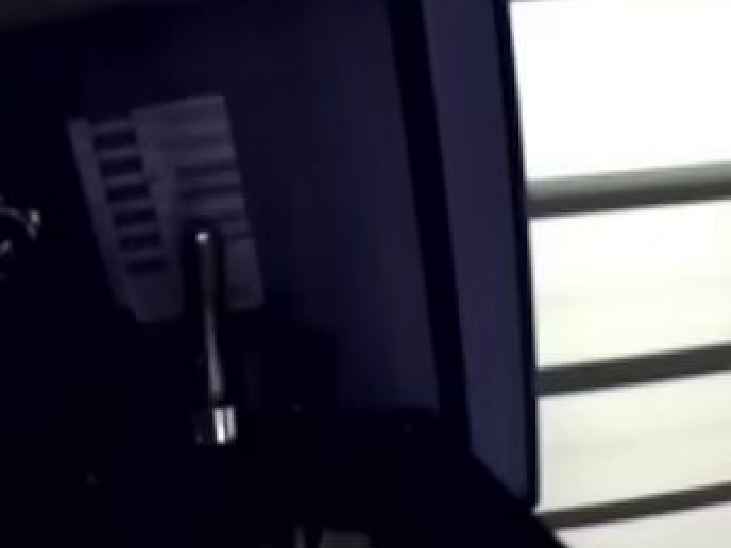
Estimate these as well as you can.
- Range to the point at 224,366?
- About 181 mm.
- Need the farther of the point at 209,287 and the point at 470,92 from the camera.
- The point at 209,287 is farther.
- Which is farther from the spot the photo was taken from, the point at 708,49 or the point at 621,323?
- My answer is the point at 621,323.
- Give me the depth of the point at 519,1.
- It's about 163 mm away.
